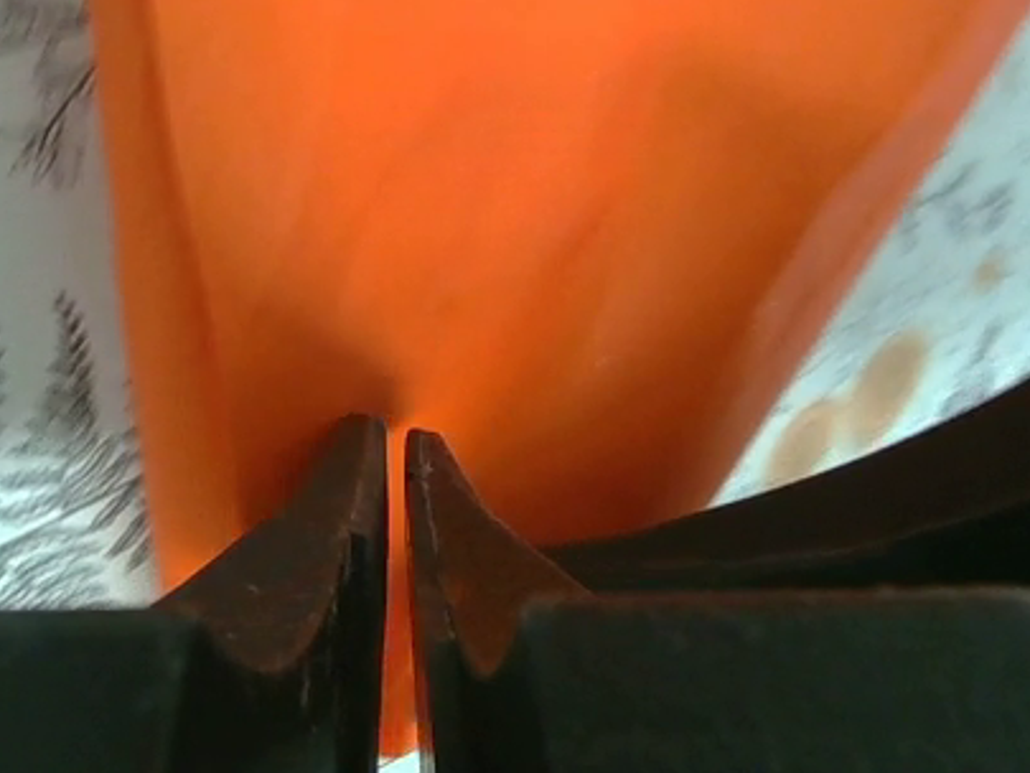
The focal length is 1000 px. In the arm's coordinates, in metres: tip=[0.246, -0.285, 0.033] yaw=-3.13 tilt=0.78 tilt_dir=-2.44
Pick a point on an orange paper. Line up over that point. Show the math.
Orange paper: pixel (542, 36)
Where the gripper would land: (322, 395)
Offset right in the image ~ 0.045 m
Offset up in the image ~ 0.053 m
Image right, in the arm's axes = (cos(yaw), sin(yaw)) = (cos(-3.13), sin(-3.13)) = (-1.000, -0.012)
Image up, in the arm's axes = (-sin(yaw), cos(yaw)) = (0.012, -1.000)
Move = offset right * image right + offset up * image up = 0.045 * (-1.000, -0.012) + 0.053 * (0.012, -1.000) = (-0.044, -0.054) m
New position = tip + move = (0.246, -0.285) + (-0.044, -0.054) = (0.202, -0.339) m
Distance to move = sqrt((-0.044)**2 + (-0.054)**2) = 0.070 m
Lined up to begin with (within 0.02 m)? 0.070 >= 0.02, so no
